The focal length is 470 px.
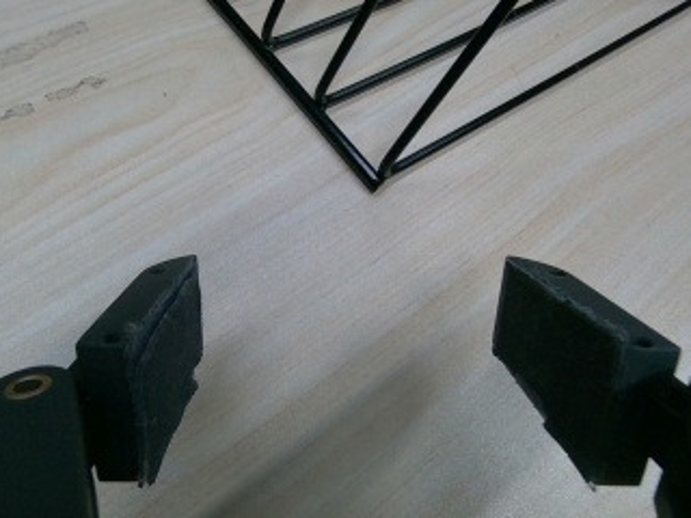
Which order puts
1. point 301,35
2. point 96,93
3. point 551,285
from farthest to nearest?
point 301,35 → point 96,93 → point 551,285

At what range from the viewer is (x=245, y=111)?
151 mm

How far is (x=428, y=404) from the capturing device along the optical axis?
0.121 meters

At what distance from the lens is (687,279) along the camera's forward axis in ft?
0.494

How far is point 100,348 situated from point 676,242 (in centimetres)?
16.9

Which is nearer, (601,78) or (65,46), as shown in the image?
(65,46)

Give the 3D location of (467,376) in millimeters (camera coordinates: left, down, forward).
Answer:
(-32, 31, 126)

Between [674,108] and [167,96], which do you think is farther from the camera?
[674,108]

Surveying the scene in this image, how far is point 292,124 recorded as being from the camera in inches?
5.98

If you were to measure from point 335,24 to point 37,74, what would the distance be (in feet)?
0.343

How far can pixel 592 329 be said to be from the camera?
75 mm

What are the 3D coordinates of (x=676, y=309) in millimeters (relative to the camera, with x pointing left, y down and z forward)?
(-97, 15, 145)

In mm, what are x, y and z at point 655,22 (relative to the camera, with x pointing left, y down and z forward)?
(-127, -98, 203)

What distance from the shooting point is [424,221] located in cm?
14.5

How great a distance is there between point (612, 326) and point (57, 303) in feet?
0.401

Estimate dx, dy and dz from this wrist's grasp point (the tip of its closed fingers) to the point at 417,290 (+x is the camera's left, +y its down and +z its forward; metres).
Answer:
(-0.020, 0.001, 0.021)

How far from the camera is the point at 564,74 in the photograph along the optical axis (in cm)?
18.1

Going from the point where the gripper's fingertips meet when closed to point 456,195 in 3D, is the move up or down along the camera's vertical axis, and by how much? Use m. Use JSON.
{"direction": "up", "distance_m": 0.028}

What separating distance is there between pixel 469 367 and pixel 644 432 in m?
0.057

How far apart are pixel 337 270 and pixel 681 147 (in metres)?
0.135

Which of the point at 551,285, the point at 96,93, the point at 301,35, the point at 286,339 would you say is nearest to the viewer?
the point at 551,285

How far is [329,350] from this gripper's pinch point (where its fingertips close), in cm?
2.0

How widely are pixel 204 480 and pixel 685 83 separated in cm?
21.9

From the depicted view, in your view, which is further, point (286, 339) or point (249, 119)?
point (249, 119)

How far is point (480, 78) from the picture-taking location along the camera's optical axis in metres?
0.175

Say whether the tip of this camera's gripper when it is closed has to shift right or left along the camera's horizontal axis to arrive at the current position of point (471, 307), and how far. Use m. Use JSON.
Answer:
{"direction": "right", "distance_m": 0.035}

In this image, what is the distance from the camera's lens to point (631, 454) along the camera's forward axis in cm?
7.3
